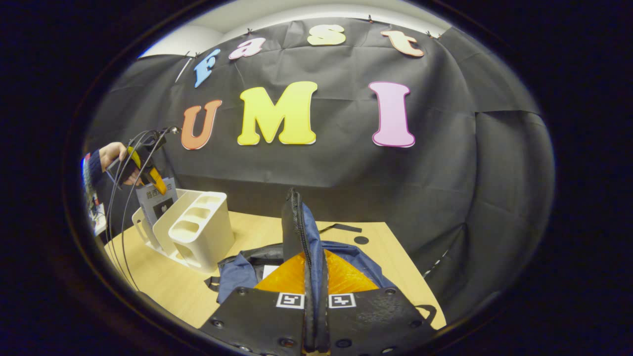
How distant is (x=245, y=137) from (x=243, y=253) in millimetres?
522

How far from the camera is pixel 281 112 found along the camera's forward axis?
564mm

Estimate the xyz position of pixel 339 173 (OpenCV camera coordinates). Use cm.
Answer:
(9.4, -8.4, 59.0)

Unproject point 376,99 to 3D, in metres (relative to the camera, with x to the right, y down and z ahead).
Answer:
(0.232, -0.396, 0.481)

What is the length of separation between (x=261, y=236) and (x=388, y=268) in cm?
44.0

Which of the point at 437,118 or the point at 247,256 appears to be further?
the point at 437,118

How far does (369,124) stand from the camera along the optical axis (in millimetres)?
513

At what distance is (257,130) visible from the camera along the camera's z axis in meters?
0.60

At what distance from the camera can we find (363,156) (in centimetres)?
55.4

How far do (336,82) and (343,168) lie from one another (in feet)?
1.32

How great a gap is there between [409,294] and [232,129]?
0.93 metres

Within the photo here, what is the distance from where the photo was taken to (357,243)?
0.53 m

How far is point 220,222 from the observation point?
393 mm

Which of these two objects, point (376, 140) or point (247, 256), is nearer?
point (247, 256)

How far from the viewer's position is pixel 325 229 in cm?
61.8

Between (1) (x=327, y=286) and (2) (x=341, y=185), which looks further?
(2) (x=341, y=185)

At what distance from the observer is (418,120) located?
0.47 meters
